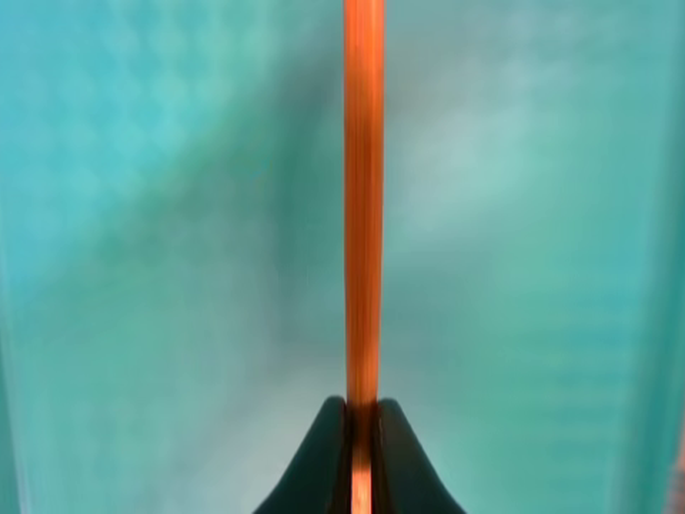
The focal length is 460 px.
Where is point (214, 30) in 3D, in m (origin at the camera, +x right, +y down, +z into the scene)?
(-0.046, -0.081, 0.167)

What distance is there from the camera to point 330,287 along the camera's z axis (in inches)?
7.34

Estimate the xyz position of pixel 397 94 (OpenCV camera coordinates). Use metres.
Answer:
(0.021, -0.061, 0.172)

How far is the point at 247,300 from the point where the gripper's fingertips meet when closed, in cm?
10.2

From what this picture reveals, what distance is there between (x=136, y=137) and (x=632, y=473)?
9.90 inches

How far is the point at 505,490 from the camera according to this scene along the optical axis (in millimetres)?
204

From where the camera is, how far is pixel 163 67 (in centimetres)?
17.0

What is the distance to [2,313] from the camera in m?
0.189

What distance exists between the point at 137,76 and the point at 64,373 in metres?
0.123

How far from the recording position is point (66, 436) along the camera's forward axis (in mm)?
199

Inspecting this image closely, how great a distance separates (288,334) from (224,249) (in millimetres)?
43

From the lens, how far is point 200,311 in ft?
0.617

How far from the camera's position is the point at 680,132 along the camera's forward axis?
173mm

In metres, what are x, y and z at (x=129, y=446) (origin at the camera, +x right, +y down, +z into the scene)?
(-0.091, 0.081, 0.199)

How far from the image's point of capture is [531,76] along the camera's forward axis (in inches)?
6.72

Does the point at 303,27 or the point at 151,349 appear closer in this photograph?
the point at 303,27

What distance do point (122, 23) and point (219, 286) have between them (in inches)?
4.01

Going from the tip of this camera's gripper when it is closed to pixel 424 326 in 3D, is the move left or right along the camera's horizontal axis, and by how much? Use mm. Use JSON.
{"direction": "right", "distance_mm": 31}

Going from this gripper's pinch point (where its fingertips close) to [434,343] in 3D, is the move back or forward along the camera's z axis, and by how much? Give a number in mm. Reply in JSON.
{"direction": "forward", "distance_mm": 96}

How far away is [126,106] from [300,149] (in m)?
0.066

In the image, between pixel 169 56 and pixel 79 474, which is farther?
pixel 79 474

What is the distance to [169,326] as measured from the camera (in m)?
0.189

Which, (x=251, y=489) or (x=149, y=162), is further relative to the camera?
(x=251, y=489)

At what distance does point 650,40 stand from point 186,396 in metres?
0.229

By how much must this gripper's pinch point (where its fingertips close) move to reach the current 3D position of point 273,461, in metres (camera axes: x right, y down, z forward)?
(-0.033, 0.054, 0.106)
